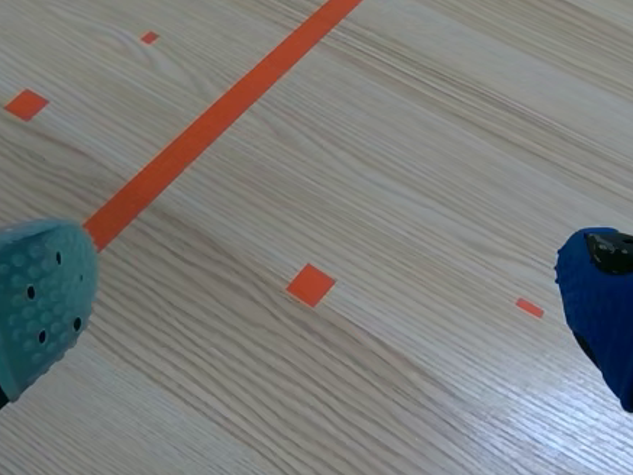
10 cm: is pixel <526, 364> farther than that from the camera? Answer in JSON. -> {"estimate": true}
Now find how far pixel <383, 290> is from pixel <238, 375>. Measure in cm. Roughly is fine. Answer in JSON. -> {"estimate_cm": 9}
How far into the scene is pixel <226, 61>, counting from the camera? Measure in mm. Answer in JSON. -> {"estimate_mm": 390}
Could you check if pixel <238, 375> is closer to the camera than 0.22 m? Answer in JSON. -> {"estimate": false}
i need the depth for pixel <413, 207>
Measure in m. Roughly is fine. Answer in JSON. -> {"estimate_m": 0.33}
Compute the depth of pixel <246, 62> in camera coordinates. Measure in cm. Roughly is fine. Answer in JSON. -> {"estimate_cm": 39}
